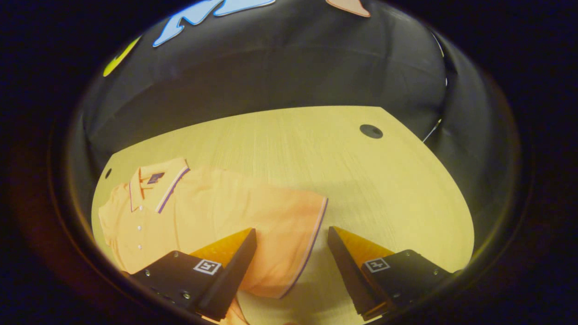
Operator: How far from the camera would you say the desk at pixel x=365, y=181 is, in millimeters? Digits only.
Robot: 172
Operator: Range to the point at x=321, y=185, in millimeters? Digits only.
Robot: 172
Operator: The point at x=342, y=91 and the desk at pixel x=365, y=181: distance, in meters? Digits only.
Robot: 0.293
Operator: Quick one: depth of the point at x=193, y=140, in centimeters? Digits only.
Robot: 25.9
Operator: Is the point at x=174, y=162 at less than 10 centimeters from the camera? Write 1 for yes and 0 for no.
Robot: 0
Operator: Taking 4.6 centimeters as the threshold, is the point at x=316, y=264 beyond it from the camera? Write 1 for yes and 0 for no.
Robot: 1
